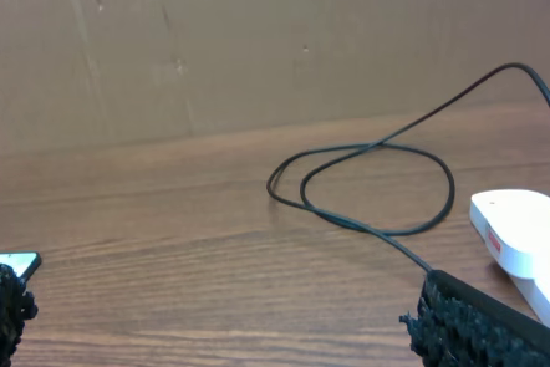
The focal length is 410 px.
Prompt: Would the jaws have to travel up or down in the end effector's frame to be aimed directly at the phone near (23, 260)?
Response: It's down in the gripper's frame.

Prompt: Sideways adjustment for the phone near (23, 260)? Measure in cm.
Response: Something like 21.3 centimeters left.

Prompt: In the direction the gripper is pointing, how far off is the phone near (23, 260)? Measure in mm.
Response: Estimated 256 millimeters.

